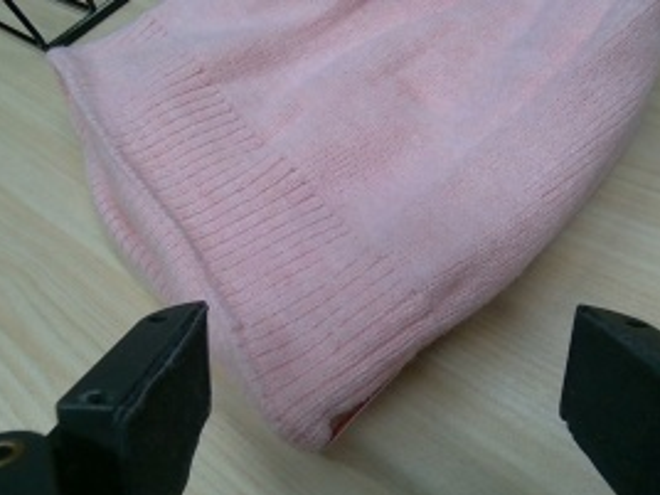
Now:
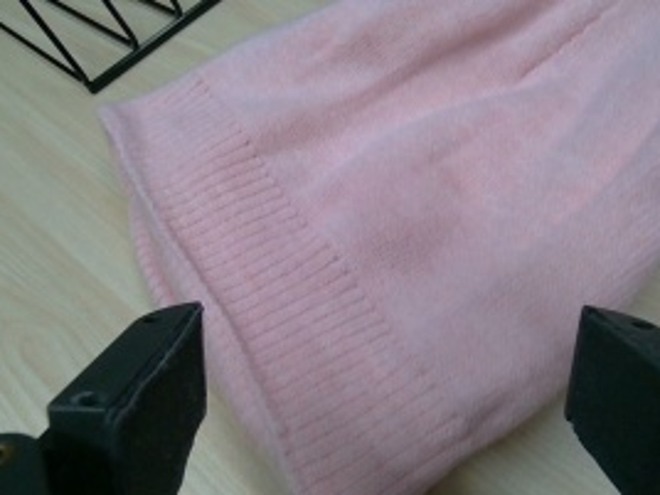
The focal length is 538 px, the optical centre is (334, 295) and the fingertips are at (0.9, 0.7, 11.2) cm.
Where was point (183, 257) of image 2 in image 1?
[135, 177]
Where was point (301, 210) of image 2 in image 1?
[258, 131]
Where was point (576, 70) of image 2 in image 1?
out of view
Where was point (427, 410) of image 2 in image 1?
[386, 291]
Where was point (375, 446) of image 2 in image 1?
[334, 332]
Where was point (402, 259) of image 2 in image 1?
[360, 167]
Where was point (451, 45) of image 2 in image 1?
out of view
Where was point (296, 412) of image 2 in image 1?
[252, 310]
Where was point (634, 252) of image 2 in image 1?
[591, 125]
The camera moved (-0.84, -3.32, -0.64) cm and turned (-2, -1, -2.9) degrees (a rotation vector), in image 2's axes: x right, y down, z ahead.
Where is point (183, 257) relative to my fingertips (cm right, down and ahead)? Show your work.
Same point in image 1: (135, 177)
Lens distortion: small
With the camera's turn undone = (135, 177) rotated by (2, 1, 2.9) degrees = (151, 148)
Parallax in y = 148 - 257 = -109 px
Pixels from centre = 148 - 295 = -147 px
Depth = (focal length * move down - pixels from centre * move ahead) / parallax = (538 * (-3.32) - (-147) * (-0.64)) / (-109) = (-1786.16 - 94.08) / (-109) = -1880.24 / (-109) = 17.2 cm
Right of the camera = (x - centre x) * depth / focal length = (183 - 334) * 17.2 / 538 = -4.8 cm
Down from the camera = (y - centre y) * depth / focal length = (257 - 295) * 17.2 / 538 = -1.2 cm
Offset = (right, down, depth) - fingertips = (-4.8, -1.2, 17.2) - (0.9, 0.7, 11.2) = (-5.7, -1.9, 6.0) cm
Is that point where the fingertips would close? no
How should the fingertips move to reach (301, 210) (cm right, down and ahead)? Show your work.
Same point in image 1: (258, 131)
Lens distortion: small
With the camera's turn undone = (258, 131) rotated by (2, 1, 2.9) degrees = (276, 107)
Parallax in y = 107 - 210 = -103 px
Pixels from centre = 107 - 295 = -188 px
Depth = (focal length * move down - pixels from centre * move ahead) / parallax = (538 * (-3.32) - (-188) * (-0.64)) / (-103) = (-1786.16 - 120.32) / (-103) = -1906.48 / (-103) = 18.5 cm
Right of the camera = (x - centre x) * depth / focal length = (301 - 334) * 18.5 / 538 = -1.1 cm
Down from the camera = (y - centre y) * depth / focal length = (210 - 295) * 18.5 / 538 = -2.9 cm
Offset = (right, down, depth) - fingertips = (-1.1, -2.9, 18.5) - (0.9, 0.7, 11.2) = (-2.0, -3.6, 7.3) cm
Is that point where the fingertips would close? no
